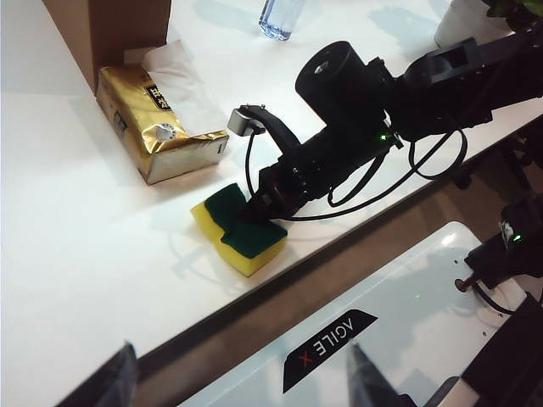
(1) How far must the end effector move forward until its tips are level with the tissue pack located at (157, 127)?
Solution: About 34.4 centimeters.
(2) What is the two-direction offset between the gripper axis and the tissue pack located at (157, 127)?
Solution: You'd move 12.7 centimeters to the left and 5.1 centimeters down.
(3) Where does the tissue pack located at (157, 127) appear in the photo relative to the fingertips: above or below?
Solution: In the photo, the tissue pack located at (157, 127) is above the fingertips.
